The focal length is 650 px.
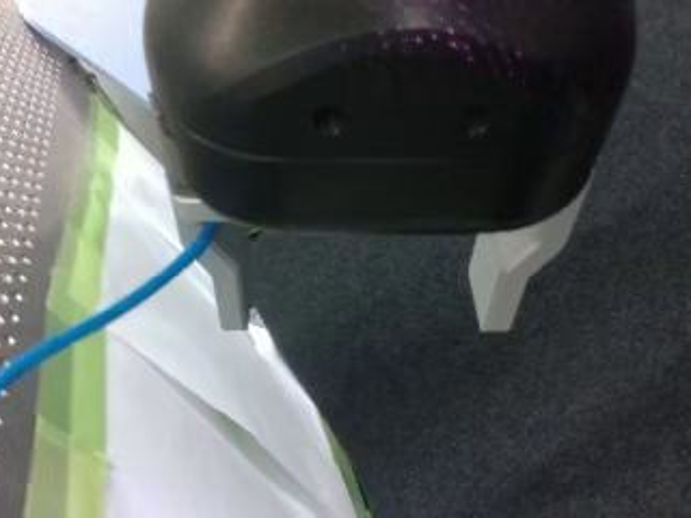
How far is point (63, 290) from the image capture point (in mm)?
442

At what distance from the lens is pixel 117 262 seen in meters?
0.55

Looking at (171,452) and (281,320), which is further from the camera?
(281,320)

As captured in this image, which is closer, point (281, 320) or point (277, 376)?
point (277, 376)

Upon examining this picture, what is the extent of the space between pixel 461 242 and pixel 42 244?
507 mm

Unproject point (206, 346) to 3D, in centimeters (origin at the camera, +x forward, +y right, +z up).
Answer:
(63.3, -13.6, -8.6)

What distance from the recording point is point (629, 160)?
2.547 feet

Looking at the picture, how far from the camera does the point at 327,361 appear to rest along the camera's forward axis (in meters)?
0.83

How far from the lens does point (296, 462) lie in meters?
0.65

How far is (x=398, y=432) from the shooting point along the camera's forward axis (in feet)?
2.53

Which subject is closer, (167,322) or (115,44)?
(167,322)

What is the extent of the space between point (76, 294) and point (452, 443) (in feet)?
1.46

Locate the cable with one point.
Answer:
(70,333)

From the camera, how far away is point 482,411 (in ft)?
2.37

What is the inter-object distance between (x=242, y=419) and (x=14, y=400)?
0.27m

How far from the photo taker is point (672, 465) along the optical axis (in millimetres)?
509

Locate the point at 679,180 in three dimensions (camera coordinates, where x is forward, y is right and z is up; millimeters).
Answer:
(737, 362, 85)

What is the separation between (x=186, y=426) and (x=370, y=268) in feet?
1.32
